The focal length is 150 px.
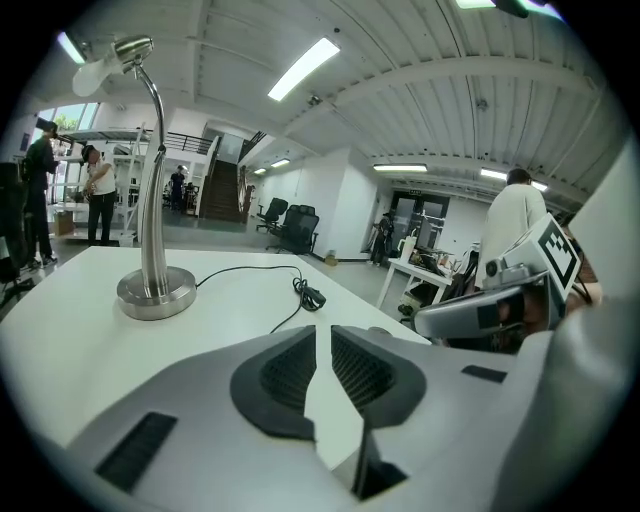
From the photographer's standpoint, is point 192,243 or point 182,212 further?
point 182,212

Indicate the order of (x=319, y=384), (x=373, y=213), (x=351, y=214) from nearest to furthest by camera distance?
(x=319, y=384) → (x=351, y=214) → (x=373, y=213)

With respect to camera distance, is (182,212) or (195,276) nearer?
(195,276)

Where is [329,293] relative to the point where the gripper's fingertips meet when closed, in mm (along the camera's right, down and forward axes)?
(18, 58, 302)

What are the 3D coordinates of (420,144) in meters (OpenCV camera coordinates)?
(1.888, -2.059, 2.152)

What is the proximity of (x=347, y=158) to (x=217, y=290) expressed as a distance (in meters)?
3.671

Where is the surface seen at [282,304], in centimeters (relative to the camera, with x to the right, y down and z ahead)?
(-8.1, 10.9, 30.8)

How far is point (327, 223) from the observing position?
348.2 centimetres

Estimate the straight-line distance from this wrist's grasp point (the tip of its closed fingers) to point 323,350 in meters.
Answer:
0.146

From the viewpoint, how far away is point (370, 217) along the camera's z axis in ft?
13.769

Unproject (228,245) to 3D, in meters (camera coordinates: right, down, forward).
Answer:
(-2.003, -0.177, 2.997)

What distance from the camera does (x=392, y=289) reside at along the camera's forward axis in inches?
109.70

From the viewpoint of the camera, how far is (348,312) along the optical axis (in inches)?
13.32

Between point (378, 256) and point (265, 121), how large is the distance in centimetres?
446.6

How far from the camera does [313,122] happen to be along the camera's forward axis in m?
2.407

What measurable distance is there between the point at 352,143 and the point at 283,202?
244.5 centimetres

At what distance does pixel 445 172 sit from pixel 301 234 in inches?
143.06

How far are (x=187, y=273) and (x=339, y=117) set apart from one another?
10.121 ft

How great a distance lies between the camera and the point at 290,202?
14.897 ft

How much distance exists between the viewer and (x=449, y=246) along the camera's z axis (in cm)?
342.7

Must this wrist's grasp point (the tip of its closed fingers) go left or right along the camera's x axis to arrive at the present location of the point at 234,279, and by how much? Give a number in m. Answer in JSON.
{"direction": "left", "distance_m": 0.223}

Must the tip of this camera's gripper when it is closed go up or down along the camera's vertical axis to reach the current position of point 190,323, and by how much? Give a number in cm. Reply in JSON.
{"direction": "down", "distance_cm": 5.6}

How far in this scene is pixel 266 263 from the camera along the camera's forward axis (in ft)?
1.664

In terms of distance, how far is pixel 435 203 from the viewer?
12.276 feet

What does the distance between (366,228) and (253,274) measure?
4.157m

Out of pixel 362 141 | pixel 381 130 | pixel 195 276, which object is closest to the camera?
pixel 195 276
